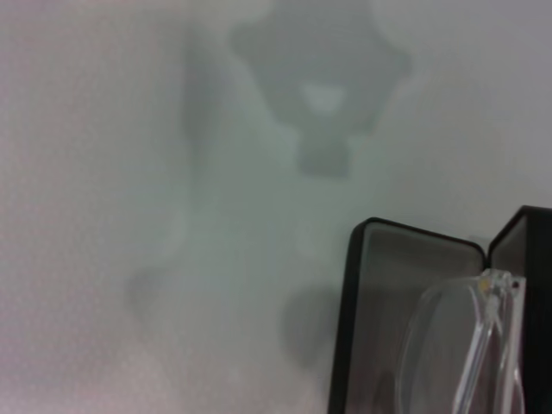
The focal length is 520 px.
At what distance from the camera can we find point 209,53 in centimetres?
25.6

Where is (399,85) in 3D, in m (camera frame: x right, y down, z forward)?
(0.063, -0.066, 0.282)

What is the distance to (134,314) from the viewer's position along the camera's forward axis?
0.214 metres

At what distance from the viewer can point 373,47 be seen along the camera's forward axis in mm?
283

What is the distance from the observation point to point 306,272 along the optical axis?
242mm

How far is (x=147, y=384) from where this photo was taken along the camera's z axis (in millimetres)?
208

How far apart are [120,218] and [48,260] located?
0.105 ft

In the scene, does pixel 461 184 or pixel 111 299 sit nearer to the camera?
pixel 111 299

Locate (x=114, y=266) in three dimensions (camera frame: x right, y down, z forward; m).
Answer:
(-0.069, 0.024, 0.216)

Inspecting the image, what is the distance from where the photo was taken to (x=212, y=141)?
9.65 inches

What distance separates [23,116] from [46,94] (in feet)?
0.045

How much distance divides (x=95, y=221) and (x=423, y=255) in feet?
0.480

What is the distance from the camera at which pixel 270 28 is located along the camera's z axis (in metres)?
0.269

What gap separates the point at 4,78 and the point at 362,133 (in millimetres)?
166

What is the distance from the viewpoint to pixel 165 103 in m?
0.243

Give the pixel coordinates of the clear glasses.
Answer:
[465, 345]
